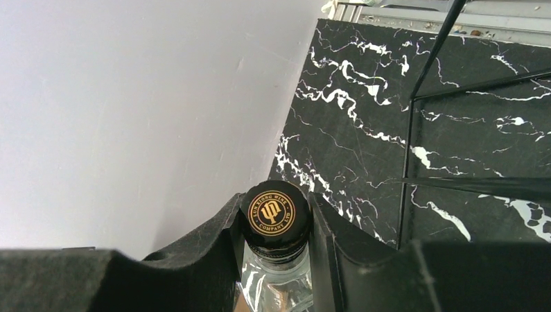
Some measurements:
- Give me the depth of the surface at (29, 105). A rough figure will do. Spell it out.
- forty-three centimetres
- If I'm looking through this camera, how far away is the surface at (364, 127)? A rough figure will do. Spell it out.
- thirty-seven centimetres
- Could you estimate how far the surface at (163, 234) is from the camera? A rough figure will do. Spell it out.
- sixty centimetres
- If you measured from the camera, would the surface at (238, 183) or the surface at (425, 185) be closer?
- the surface at (425, 185)
